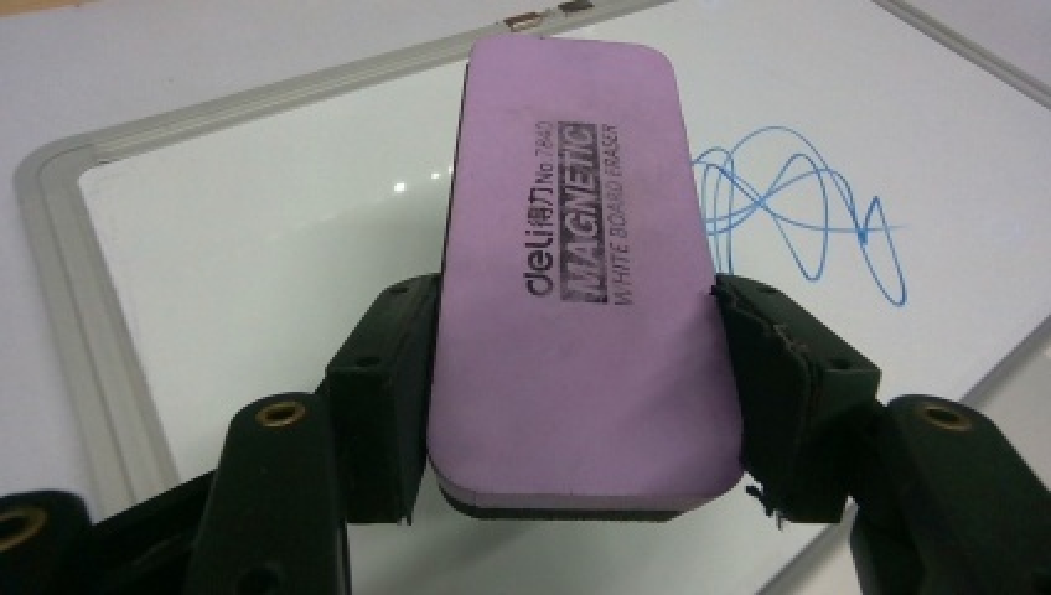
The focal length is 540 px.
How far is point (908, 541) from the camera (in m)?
0.06
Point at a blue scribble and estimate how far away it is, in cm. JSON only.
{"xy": [809, 179], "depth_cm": 23.3}
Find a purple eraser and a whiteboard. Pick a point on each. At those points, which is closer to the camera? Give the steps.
Purple eraser: pixel (586, 427), depth ≈ 8.0 cm
Whiteboard: pixel (261, 221), depth ≈ 19.0 cm
Depths: 8.0 < 19.0
Closer: purple eraser
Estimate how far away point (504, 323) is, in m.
0.09
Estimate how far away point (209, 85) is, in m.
0.24
